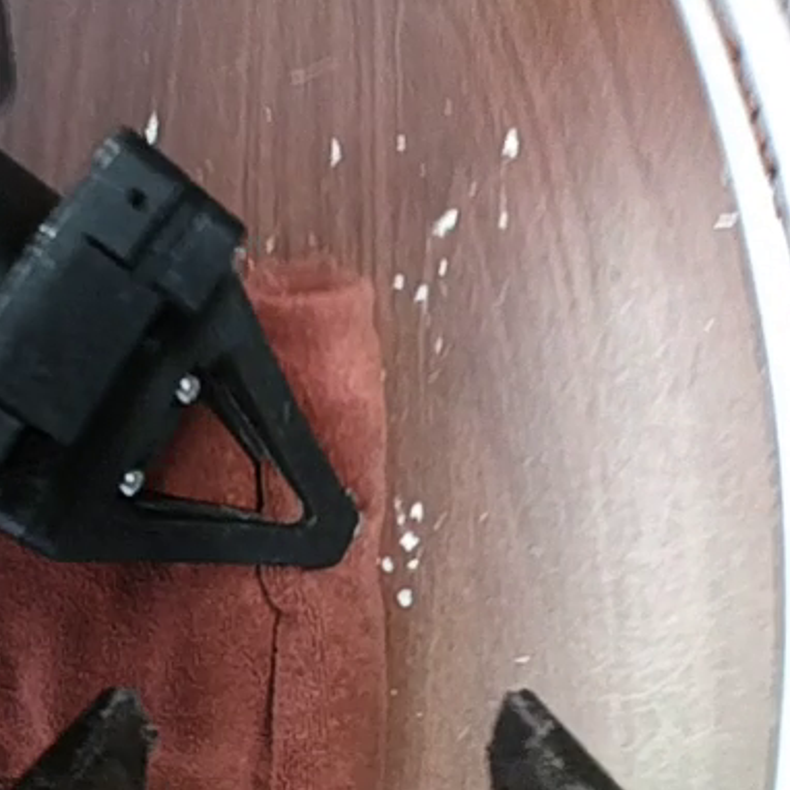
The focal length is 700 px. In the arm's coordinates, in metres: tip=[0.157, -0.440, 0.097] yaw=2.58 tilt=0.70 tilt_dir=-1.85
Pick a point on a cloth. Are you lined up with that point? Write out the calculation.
Cloth: pixel (255, 666)
Going straight down, the gripper lands at: (386, 647)
Offset right in the picture: about -0.034 m
Offset up in the picture: about -0.006 m
Picture right, in the arm's axes = (cos(yaw), sin(yaw)) = (cos(2.58), sin(2.58)) = (-0.846, 0.533)
Picture up, in the arm's axes = (-sin(yaw), cos(yaw)) = (-0.533, -0.846)
Move = offset right * picture right + offset up * picture up = -0.034 * (-0.846, 0.533) + (-0.006) * (-0.533, -0.846) = (0.032, -0.013) m
Target = tip + move = (0.157, -0.440) + (0.032, -0.013) = (0.189, -0.453) m
Length of the move = sqrt(0.032^2 + (-0.013)^2) = 0.035 m
Lined up (within 0.02 m)? 0.035 >= 0.02, so no
